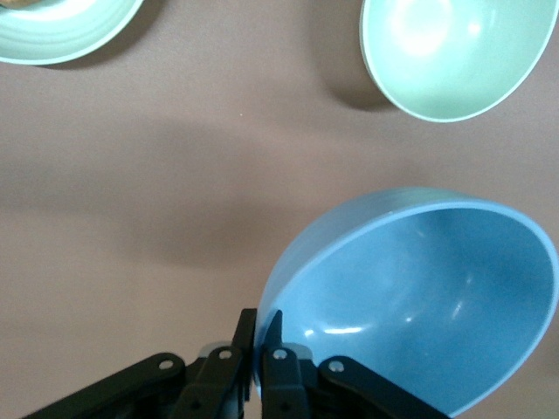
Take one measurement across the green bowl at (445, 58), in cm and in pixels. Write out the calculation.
Actual size ~ 12.5 cm
Opposite edges: (365, 61), (536, 61)
Apparent size = 536 - 365 = 171 px
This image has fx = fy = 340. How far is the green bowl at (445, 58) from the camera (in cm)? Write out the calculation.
Depth = focal length * actual size / apparent size = 340 * 12.5 / 171 = 24.9 cm
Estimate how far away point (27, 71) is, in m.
0.26
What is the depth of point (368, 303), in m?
0.20
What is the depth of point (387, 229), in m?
0.18
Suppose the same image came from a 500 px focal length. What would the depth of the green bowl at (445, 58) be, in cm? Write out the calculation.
Depth = focal length * actual size / apparent size = 500 * 12.5 / 171 = 36.5 cm
